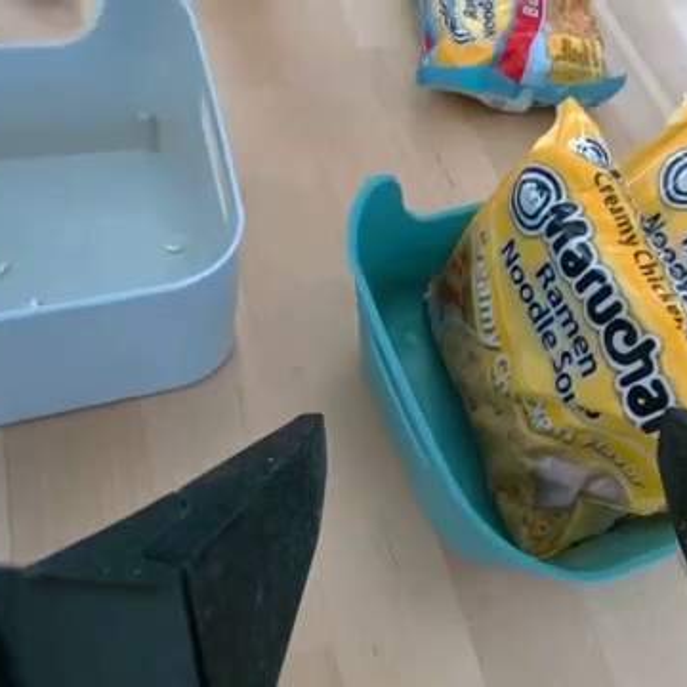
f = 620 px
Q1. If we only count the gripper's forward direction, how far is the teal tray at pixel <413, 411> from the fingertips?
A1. About 6.2 cm

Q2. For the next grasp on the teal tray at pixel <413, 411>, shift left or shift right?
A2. Left

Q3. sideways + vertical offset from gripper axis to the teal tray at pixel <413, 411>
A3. 1.6 cm to the left; 2.4 cm down

